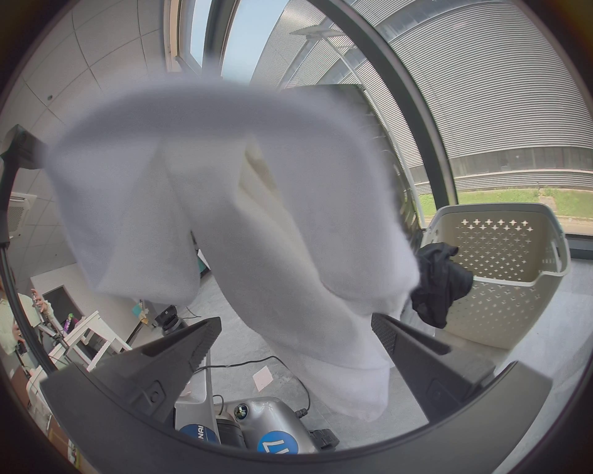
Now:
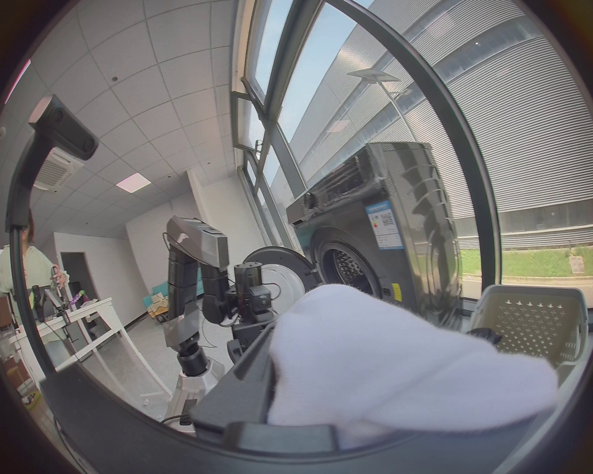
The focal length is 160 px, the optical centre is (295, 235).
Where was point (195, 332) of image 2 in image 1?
[171, 304]
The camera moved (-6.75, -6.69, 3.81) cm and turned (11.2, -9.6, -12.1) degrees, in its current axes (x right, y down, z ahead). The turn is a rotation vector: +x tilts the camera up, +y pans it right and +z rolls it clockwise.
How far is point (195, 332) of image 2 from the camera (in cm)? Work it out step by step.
Match in image 1: (171, 304)
Lens distortion: too large to triangulate
Depth by eye ≈ 36.3 cm
